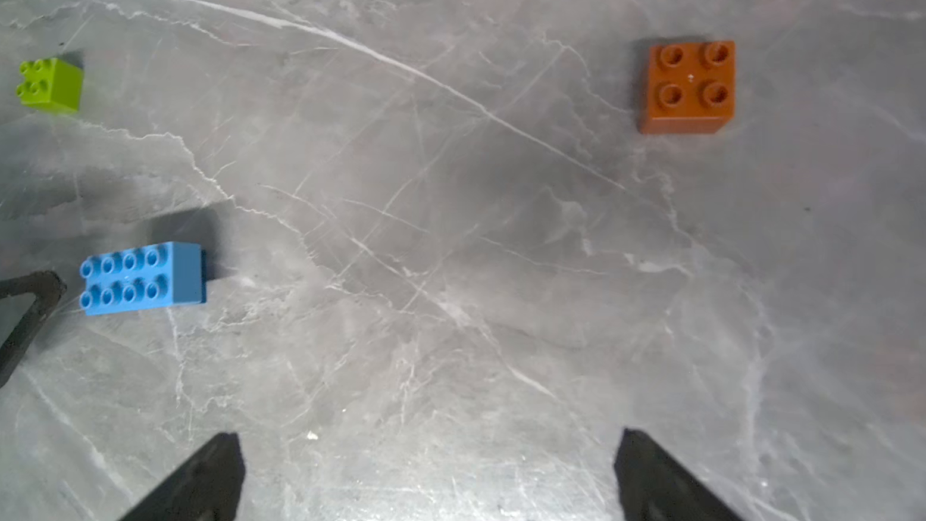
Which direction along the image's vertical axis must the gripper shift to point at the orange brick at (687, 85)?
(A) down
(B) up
B
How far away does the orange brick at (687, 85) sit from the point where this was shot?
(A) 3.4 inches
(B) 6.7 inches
B
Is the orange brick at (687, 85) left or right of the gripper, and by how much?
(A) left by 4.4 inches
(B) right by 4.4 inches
B
